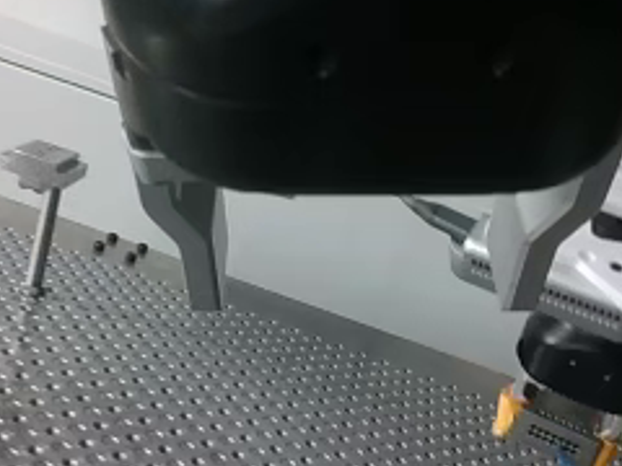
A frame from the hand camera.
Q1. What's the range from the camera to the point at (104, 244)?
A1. 70 cm.

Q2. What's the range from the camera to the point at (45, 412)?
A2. 45 cm.

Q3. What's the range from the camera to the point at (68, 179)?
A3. 52 cm.

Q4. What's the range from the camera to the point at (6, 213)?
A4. 70 cm.

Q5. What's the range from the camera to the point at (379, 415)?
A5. 57 cm.

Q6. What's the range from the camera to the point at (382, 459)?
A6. 52 cm.

